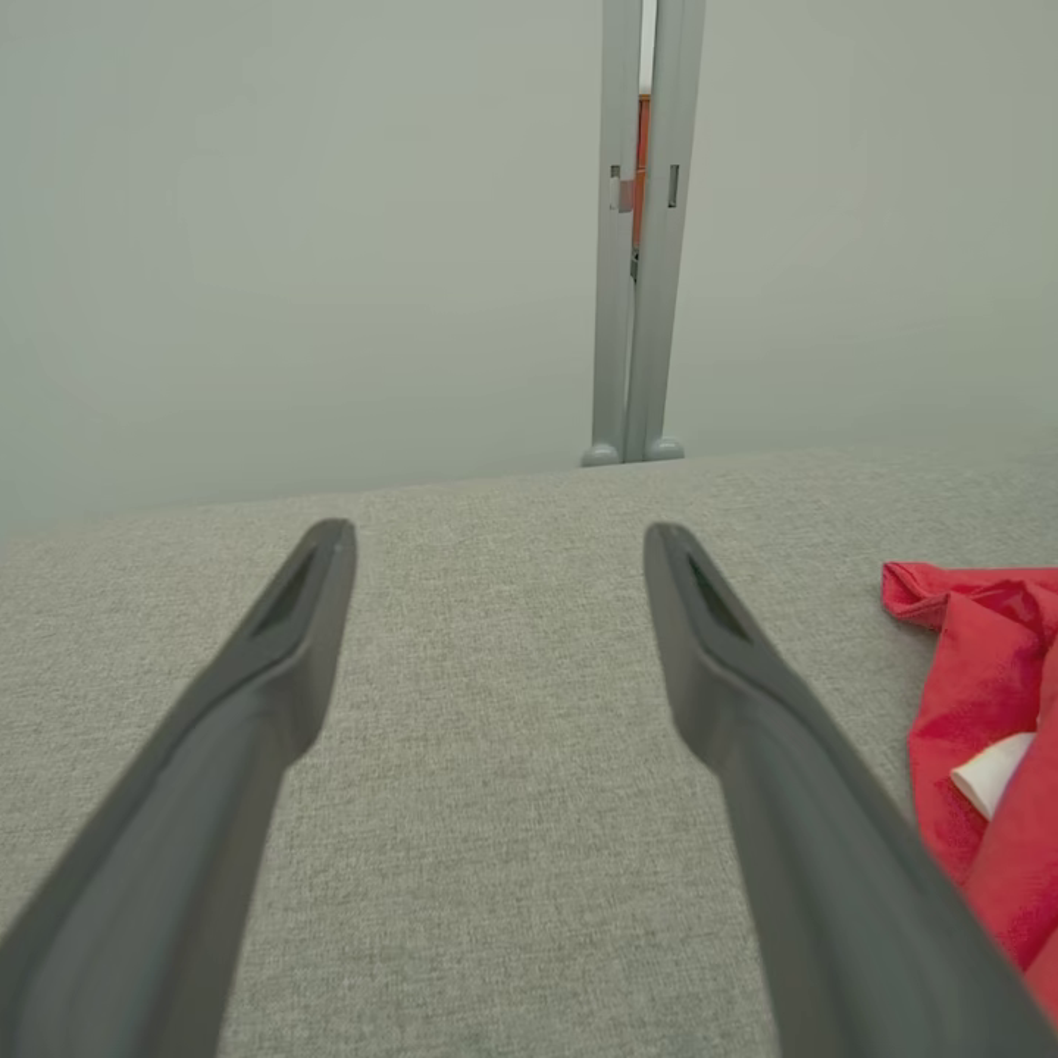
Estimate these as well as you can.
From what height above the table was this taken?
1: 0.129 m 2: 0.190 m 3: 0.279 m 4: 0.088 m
2
